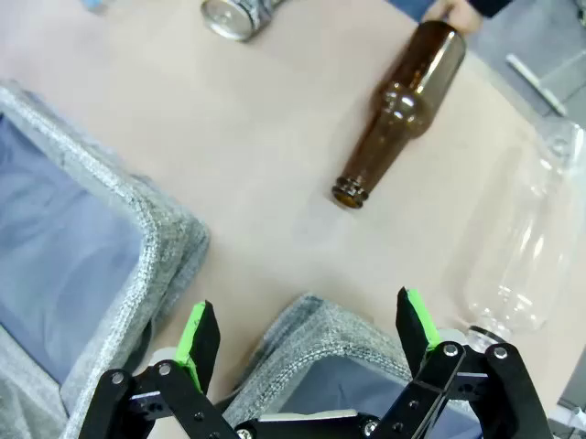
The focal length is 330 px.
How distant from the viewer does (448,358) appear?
91mm

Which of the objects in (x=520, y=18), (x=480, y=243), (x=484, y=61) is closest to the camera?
(x=480, y=243)

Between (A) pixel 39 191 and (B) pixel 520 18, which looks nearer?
(A) pixel 39 191

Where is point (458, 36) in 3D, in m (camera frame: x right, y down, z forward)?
(0.148, -0.171, 0.240)

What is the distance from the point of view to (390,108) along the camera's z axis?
231 millimetres

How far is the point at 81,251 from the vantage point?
0.744 feet

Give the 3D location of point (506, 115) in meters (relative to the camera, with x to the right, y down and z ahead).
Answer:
(0.230, -0.120, 0.295)

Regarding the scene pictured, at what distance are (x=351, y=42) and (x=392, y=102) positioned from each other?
0.315 feet

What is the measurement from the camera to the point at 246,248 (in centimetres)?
24.9

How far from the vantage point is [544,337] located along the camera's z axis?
278 millimetres

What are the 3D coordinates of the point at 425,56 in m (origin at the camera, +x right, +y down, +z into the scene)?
(0.109, -0.141, 0.236)

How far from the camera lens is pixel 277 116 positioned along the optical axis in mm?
262

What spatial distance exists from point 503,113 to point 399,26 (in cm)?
14.3

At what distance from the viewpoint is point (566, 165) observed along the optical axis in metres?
0.30

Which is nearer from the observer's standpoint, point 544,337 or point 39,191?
point 39,191

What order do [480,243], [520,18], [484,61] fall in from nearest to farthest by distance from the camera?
[480,243] < [520,18] < [484,61]

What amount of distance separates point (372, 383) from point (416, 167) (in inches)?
7.28

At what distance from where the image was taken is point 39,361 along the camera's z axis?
0.692 feet

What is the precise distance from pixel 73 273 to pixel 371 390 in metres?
0.26

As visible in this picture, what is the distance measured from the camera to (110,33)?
251 mm

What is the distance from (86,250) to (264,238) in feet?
0.47

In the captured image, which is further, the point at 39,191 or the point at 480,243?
the point at 480,243

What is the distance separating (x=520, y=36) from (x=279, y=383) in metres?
1.83
